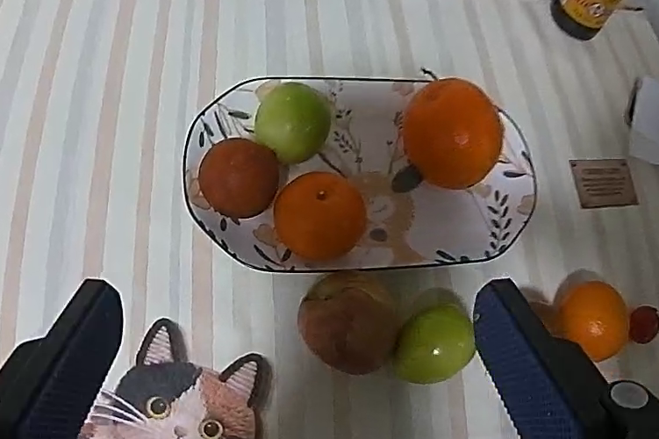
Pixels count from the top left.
In this photo, would you say the green apple is down or up from the oval patterned plate near (x=510, y=218)?
Answer:
up
In terms of the image's left and right, which way does the oval patterned plate near (x=510, y=218) go to reach the green apple?
Answer:
left
Seen in the photo, is the brown fruit near (x=239, y=176) positioned left or right of the oval patterned plate near (x=510, y=218)?
Answer:
left
Is the brown fruit near (x=239, y=176) narrow enough to fit between the fingers when they open to 7.1 cm?
Answer:
Yes
In this gripper camera view, is the green apple too wide to fit between fingers that open to 6.9 cm?
Answer:
No
